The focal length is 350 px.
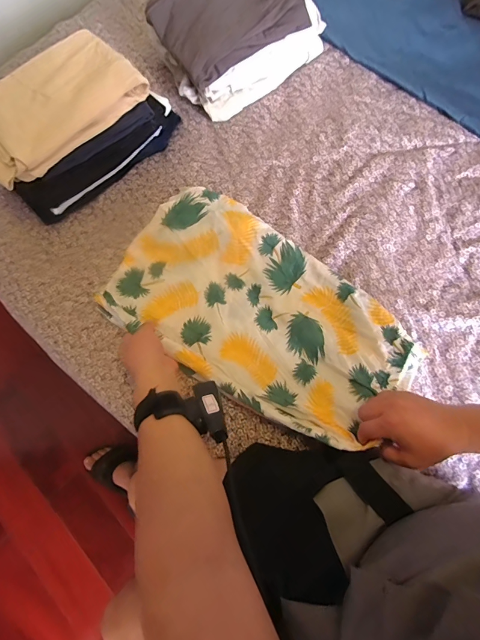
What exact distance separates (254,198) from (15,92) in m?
0.403

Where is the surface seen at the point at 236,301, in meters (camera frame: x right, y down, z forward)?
(-0.005, -0.030, 0.565)

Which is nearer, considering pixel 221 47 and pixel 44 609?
pixel 221 47

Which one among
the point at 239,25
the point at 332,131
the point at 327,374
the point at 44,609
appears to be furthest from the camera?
the point at 44,609

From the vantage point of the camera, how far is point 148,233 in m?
0.586

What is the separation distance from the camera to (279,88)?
2.282ft

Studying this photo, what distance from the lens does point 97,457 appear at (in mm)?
883

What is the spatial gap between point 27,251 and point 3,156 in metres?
0.158

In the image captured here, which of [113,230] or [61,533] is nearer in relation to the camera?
[113,230]

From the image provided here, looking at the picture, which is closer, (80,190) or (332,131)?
(80,190)

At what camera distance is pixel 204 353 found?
52.4 cm

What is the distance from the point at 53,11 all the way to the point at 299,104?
965mm

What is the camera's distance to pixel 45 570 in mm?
960

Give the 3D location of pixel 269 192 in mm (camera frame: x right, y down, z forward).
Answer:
(53, -232, 632)

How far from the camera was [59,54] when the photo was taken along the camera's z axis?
554 millimetres

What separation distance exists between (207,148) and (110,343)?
40.4 centimetres

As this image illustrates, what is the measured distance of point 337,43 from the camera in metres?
0.700

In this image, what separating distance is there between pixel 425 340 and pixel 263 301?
0.267 m

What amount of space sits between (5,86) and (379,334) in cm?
69.2

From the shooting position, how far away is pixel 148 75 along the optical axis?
2.355 ft

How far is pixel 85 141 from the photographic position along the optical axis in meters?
0.550

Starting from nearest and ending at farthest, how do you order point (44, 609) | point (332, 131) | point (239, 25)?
point (239, 25)
point (332, 131)
point (44, 609)

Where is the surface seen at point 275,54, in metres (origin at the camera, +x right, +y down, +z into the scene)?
(0.066, -0.502, 0.659)
